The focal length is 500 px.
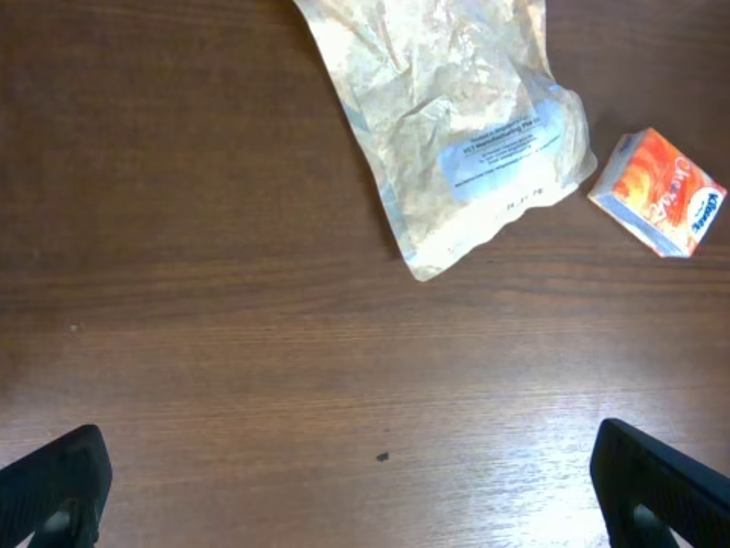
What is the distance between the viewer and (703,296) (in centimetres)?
36.0

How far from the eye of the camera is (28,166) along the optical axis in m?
0.271

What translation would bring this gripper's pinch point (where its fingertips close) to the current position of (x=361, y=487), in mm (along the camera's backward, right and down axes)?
(-226, 0, 106)

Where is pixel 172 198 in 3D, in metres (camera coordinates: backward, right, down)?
(-0.287, -0.113, -0.044)

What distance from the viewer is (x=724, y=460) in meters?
0.375

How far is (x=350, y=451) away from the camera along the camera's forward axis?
31.8cm

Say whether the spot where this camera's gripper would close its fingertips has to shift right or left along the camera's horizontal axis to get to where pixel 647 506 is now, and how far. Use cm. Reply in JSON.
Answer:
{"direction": "right", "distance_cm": 4.8}

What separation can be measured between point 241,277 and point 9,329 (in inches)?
5.24

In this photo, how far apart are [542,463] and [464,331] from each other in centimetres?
11.2

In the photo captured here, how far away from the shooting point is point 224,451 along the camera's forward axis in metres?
0.303

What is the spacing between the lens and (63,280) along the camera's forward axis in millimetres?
279

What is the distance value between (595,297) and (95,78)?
0.344 meters

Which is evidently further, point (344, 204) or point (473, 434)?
point (473, 434)

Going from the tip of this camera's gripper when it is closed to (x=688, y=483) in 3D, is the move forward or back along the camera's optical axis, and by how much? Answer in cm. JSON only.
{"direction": "back", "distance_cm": 2.5}

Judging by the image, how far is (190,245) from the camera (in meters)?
0.291

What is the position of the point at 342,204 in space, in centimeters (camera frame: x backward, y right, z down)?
(-30.6, -1.4, -4.3)

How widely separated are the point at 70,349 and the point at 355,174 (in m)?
0.197

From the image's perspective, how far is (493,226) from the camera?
281mm

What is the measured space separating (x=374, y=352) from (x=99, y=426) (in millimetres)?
171

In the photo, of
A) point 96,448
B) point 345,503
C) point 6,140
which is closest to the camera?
point 96,448

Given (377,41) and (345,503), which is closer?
(377,41)

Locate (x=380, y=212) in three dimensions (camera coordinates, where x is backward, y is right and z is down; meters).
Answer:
(-0.311, 0.010, -0.039)

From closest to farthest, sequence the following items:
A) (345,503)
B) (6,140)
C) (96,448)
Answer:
(96,448) < (6,140) < (345,503)

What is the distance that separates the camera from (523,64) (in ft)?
0.971

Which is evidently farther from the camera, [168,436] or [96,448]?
[168,436]

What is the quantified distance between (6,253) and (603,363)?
384mm

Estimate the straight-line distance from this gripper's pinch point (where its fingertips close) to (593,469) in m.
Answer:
0.048
